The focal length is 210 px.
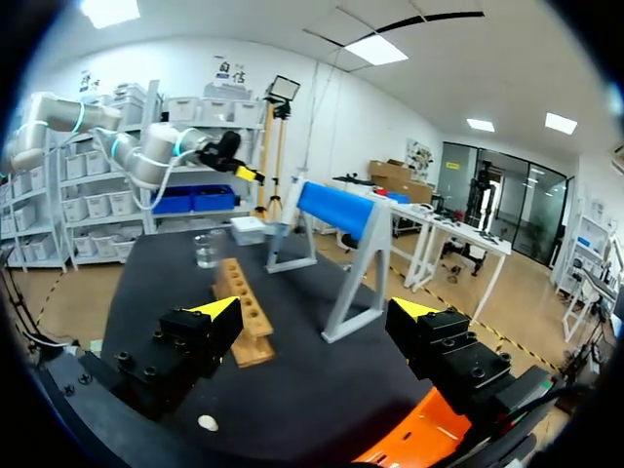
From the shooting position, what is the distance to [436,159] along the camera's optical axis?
15.878ft

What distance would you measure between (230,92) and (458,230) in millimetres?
2761

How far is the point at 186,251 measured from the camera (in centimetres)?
61.2

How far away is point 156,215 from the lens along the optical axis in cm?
147.5

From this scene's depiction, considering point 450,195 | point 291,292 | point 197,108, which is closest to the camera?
point 291,292

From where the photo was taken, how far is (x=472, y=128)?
134.72 inches

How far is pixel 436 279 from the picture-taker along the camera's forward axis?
2.093 m

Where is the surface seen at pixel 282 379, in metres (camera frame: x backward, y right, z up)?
(-0.267, -0.056, -0.250)

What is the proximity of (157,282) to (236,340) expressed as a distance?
31.7 centimetres

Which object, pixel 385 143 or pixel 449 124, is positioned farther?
pixel 449 124

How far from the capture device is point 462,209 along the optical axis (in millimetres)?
4622

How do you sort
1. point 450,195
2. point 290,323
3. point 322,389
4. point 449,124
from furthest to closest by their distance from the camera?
point 450,195
point 449,124
point 290,323
point 322,389

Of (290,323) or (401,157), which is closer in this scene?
(290,323)

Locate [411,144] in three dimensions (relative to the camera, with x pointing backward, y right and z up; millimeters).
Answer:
(-3974, 2136, 1848)

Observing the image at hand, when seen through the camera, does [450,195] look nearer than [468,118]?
No

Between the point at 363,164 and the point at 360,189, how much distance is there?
1290 mm

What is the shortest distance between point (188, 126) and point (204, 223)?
1.058 m

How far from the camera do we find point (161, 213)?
1.490 m

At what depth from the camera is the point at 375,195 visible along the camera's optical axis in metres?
2.226

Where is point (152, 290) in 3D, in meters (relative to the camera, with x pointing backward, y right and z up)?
(-0.392, -0.427, -0.163)

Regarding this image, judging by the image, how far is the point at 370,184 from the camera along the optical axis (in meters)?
2.485

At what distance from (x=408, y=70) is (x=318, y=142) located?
1.797 metres

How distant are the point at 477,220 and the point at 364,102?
2.609m
